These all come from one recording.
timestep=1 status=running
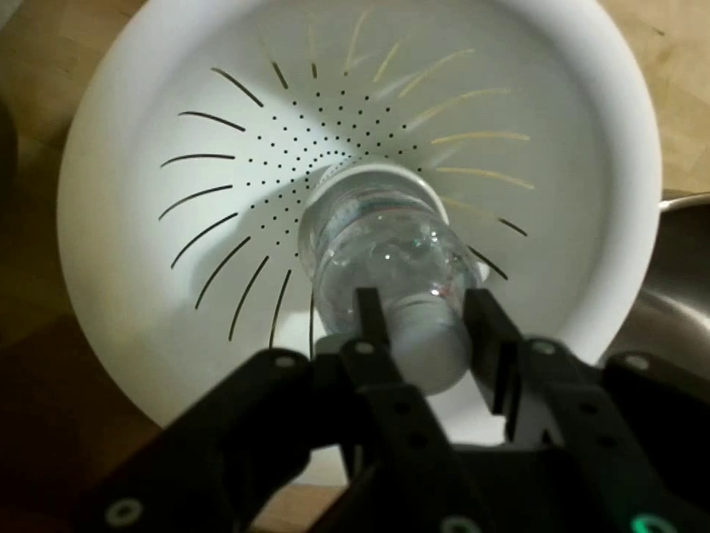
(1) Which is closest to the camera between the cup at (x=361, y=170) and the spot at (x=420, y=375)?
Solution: The spot at (x=420, y=375).
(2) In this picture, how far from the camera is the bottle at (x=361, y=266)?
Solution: 7.5 inches.
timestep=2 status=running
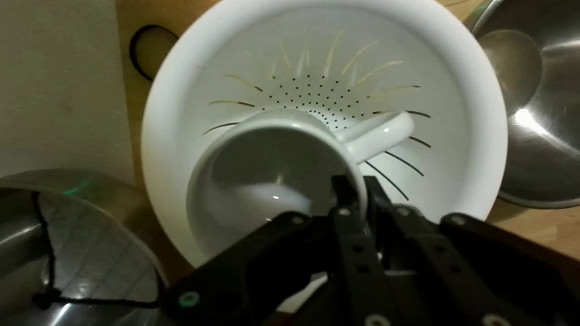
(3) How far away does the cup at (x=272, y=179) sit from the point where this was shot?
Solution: 8.0 inches.
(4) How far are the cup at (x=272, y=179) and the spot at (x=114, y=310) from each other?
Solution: 13.1 inches.
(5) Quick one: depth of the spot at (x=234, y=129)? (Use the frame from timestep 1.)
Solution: 13.4 inches.
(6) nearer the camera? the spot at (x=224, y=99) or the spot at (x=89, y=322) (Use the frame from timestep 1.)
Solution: The spot at (x=89, y=322).
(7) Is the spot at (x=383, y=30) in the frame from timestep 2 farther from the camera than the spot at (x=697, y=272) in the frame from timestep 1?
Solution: No.
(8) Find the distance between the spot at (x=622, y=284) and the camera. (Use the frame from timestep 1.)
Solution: 10.7 inches.
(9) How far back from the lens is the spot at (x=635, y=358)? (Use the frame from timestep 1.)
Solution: 4.8 inches.
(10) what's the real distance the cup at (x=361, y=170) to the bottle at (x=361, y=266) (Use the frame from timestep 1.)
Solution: 3.1 inches.
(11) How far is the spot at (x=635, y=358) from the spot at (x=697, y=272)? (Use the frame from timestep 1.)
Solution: 12.8 inches.
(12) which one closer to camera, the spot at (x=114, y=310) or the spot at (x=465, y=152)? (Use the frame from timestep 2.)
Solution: The spot at (x=465, y=152).
